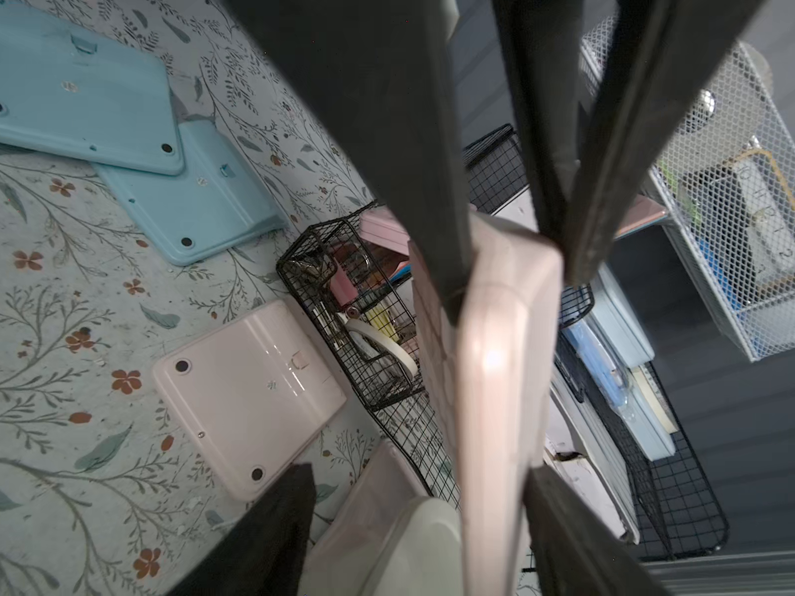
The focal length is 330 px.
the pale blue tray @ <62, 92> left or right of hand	left
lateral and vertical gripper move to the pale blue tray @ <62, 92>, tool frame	left 0.271 meters; up 0.101 meters
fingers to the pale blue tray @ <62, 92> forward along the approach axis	0.218 meters
